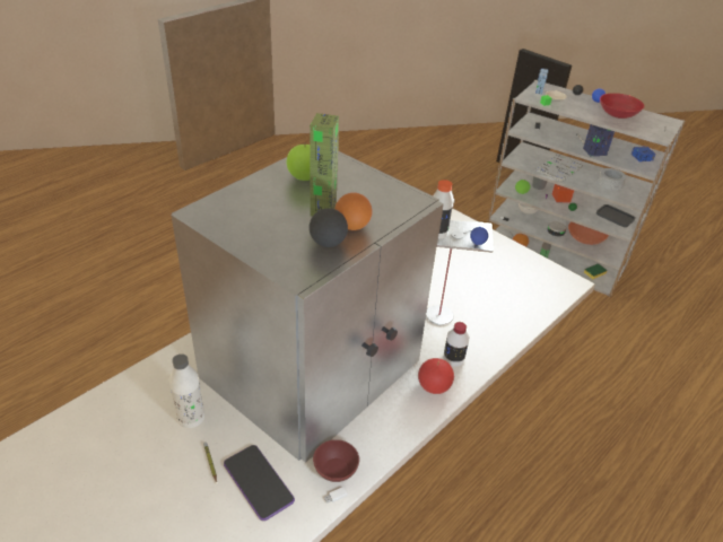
The estimated depth of the bowl at column 336, row 460 from the camera is 4.2 ft.
The additional distance from the camera to the spot at pixel column 155, row 422, beyond the ball at column 328, row 227, is 0.9 ft.
In camera coordinates, the bottle at column 185, row 393 has a depth of 4.2 ft.
